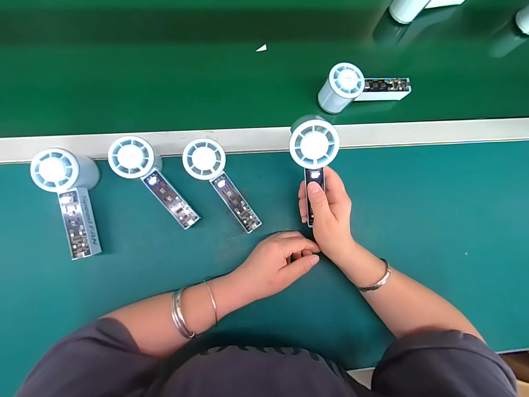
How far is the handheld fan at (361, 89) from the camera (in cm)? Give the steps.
Edges: (317, 99), (410, 79)
True span ~ 15.7 cm
Span in pixels = sqrt((410 - 317)**2 + (99 - 79)**2) = 95 px
Focal length ~ 240 px
Depth = focal length * true span / span in pixels = 240 * 15.7 / 95 = 39.7 cm
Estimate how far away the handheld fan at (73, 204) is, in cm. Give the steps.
Edges: (50, 148), (101, 252)
True span ~ 16.9 cm
Span in pixels = sqrt((101 - 50)**2 + (252 - 148)**2) = 116 px
Depth = focal length * true span / span in pixels = 240 * 16.9 / 116 = 35.0 cm
